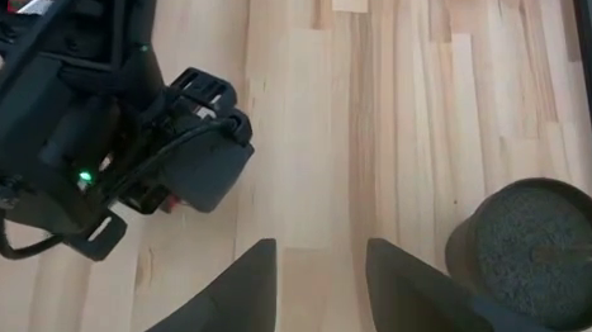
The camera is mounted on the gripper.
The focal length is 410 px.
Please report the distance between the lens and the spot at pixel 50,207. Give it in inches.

8.2 in

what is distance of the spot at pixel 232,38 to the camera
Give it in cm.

45.5 cm

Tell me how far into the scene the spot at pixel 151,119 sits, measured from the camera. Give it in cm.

27.4 cm

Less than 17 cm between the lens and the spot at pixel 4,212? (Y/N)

N

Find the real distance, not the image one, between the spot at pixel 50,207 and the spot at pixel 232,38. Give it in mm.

300 mm

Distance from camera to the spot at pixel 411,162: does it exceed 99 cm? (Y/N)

N

